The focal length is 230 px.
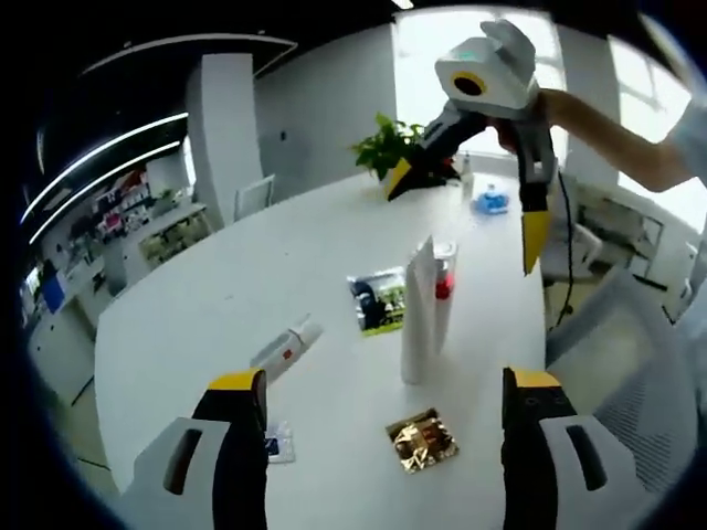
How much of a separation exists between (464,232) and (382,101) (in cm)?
211.0

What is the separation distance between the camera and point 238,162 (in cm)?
208.1

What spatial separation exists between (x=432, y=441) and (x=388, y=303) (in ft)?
0.778

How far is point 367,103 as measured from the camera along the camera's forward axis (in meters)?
2.009

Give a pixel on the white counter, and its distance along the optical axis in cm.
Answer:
(200, 320), 37.9 cm

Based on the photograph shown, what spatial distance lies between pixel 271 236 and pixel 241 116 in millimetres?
2288

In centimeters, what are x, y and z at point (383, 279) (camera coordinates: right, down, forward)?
(1.4, 1.5, 45.4)

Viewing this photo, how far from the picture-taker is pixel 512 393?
79 millimetres

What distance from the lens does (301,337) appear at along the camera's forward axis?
1.047 ft

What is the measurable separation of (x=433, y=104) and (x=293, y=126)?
69.05 inches

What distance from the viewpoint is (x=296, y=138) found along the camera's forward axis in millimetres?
2516

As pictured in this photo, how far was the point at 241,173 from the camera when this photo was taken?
2176 millimetres

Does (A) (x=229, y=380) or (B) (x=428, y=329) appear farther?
(B) (x=428, y=329)

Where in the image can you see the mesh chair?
(651, 375)

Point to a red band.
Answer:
(444, 289)

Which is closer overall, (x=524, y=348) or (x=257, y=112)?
(x=524, y=348)

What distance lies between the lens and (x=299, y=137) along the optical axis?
249.3 centimetres

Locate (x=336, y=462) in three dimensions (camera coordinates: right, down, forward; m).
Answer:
(-0.042, 0.199, 0.183)

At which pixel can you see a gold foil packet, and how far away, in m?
(422, 438), 0.201 m

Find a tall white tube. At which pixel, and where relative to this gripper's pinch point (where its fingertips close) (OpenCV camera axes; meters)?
(420, 311), offset (0.035, -0.020, 0.049)

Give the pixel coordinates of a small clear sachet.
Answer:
[276,445]

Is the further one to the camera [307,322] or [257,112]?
[257,112]

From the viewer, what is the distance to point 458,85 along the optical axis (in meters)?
0.127
